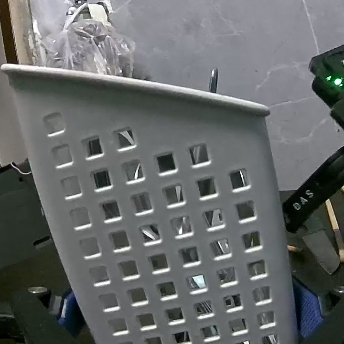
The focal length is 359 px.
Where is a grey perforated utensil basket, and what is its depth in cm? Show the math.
Position in the image: (157, 220)
Endpoints: (51, 231), (280, 200)
Span in the image = sqrt((280 - 51)^2 + (231 - 200)^2) = 231 px
True span ≈ 6.3 cm
Distance from the camera = focal length * true span / span in the image = 359 * 6.3 / 231 = 9.8 cm
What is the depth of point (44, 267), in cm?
46.1
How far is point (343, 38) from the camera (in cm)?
44.2
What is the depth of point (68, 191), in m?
0.091
